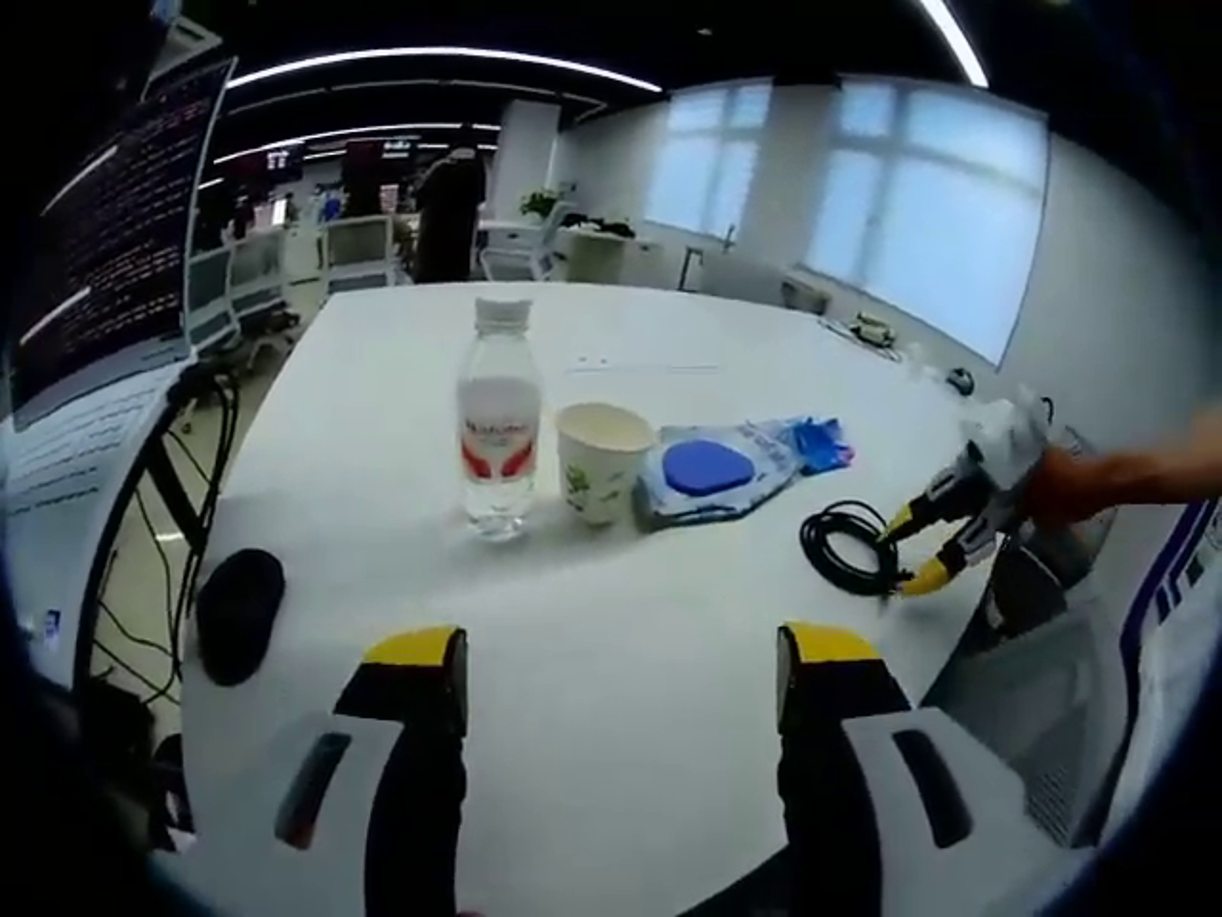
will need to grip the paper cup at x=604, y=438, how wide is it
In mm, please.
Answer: Approximately 59 mm.
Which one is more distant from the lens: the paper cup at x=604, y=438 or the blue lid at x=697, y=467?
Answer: Farther: the blue lid
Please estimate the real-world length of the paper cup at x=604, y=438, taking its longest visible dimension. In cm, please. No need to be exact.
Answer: About 9 cm, I think.
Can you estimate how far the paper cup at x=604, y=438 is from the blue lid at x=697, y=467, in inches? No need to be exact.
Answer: Straight line: 5 in.
